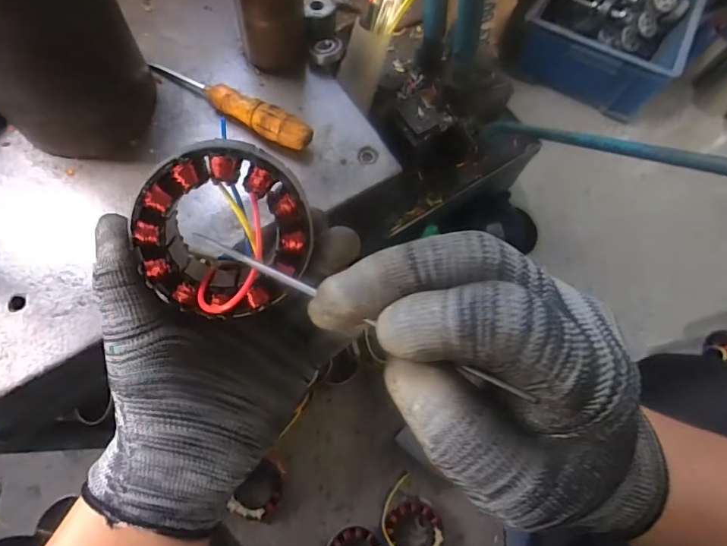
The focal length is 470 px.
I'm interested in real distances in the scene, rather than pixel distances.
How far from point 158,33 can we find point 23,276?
0.915ft

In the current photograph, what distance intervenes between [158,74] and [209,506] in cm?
39.2

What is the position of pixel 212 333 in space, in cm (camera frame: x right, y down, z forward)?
(-8.0, 3.2, 24.5)

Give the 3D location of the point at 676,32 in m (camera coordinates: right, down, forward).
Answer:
(0.605, -0.470, 0.917)

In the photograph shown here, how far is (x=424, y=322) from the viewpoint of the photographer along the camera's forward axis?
0.147 meters

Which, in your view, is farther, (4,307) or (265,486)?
(265,486)

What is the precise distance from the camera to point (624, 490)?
20.7cm

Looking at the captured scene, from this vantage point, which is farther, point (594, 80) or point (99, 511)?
point (594, 80)

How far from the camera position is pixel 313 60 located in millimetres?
459

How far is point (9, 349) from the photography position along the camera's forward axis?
0.354 m

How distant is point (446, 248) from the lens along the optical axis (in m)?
0.161

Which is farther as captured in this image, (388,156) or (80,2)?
(388,156)

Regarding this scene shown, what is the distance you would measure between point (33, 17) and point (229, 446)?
0.295m

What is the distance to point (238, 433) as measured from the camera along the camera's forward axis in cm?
24.2

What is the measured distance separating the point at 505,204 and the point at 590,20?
54.1cm

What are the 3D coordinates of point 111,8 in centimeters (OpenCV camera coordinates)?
(-20.2, -21.1, 34.6)

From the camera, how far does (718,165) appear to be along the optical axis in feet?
1.047

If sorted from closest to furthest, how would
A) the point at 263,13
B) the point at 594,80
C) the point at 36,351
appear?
the point at 36,351
the point at 263,13
the point at 594,80

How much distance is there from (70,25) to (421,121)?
1.204ft

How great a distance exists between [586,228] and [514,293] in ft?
2.734

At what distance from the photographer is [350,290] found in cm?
16.4

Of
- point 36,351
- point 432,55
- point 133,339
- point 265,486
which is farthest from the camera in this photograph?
point 265,486

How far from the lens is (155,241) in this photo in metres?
0.215
